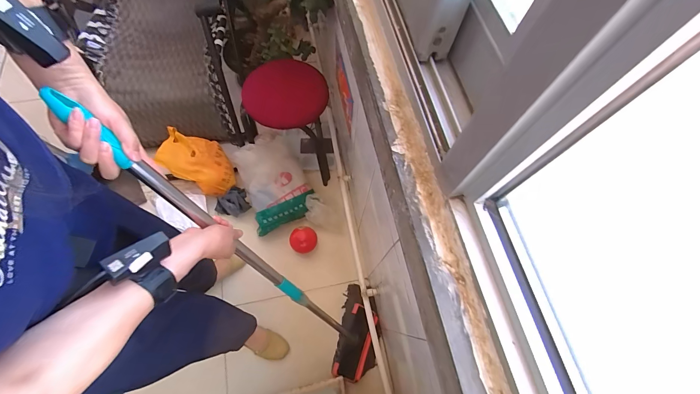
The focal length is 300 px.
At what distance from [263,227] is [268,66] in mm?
611

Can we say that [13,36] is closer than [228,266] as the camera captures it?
Yes

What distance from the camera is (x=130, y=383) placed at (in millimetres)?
528

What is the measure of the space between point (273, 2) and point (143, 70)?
22.87 inches

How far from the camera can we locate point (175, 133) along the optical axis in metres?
1.209

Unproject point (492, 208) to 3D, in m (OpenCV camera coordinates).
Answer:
(0.119, 0.009, 0.250)

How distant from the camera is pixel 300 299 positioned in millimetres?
742

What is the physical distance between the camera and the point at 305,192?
1239mm

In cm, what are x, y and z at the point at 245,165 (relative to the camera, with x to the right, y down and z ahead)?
(-42.3, -12.6, 120.8)

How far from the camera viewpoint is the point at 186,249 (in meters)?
0.429

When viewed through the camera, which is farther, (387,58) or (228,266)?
(228,266)

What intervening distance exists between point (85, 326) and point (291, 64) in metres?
0.982

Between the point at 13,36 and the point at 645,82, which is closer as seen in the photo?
the point at 645,82

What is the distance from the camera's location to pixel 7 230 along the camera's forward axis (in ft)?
0.730

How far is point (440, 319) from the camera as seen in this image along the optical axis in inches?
9.92

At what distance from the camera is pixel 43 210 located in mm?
263

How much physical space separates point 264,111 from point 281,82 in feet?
0.428

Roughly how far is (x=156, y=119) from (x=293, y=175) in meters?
0.577

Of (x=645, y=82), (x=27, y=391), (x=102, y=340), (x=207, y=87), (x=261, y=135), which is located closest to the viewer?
(x=645, y=82)

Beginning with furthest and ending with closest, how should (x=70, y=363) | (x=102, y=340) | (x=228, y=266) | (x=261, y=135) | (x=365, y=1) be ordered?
(x=261, y=135) → (x=228, y=266) → (x=365, y=1) → (x=102, y=340) → (x=70, y=363)

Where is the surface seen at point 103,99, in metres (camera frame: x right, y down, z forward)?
(-0.306, -0.122, 0.372)

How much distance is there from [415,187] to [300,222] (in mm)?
1031

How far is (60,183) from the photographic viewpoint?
0.286 m
